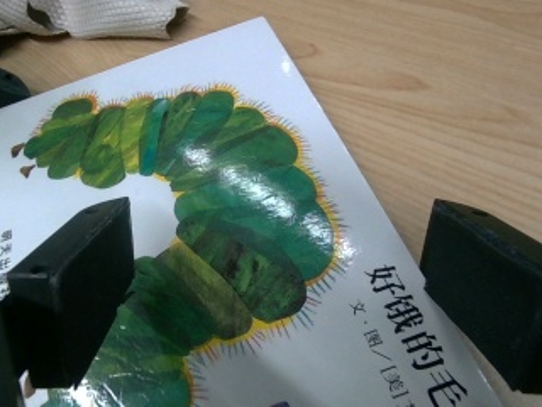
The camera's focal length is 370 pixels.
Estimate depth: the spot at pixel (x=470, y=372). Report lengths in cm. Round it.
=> 9 cm
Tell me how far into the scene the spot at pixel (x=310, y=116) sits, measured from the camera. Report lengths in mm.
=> 126 mm
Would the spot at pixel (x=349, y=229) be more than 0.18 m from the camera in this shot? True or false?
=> false
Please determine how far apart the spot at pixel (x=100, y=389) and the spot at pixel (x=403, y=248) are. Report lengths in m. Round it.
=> 0.08 m
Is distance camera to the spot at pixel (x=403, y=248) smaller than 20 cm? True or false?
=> true
